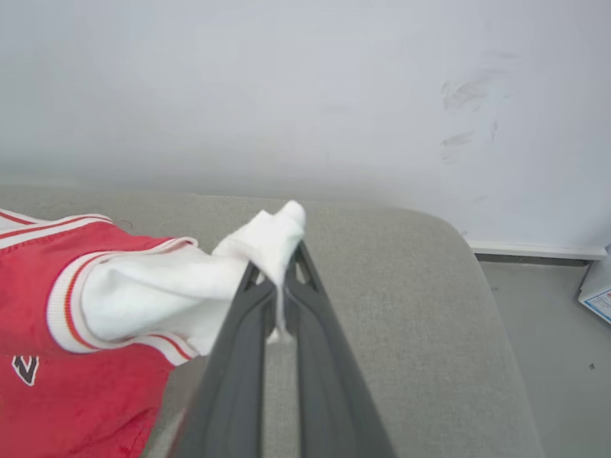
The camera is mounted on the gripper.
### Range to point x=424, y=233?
466 millimeters.

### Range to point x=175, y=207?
422 millimeters.

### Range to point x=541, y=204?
697 millimeters.

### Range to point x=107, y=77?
431 millimeters.

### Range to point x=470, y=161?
594 millimeters.

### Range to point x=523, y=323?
719 millimeters.

